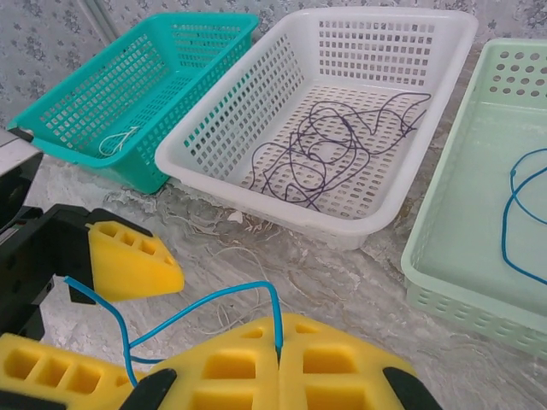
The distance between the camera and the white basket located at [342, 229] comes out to 25.4 centimeters.
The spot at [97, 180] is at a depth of 53.0 centimeters.
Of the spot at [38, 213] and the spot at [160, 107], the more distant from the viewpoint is the spot at [160, 107].
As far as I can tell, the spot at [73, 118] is 54.9 centimeters from the camera.
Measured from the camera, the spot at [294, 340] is 7.5 centimeters away.
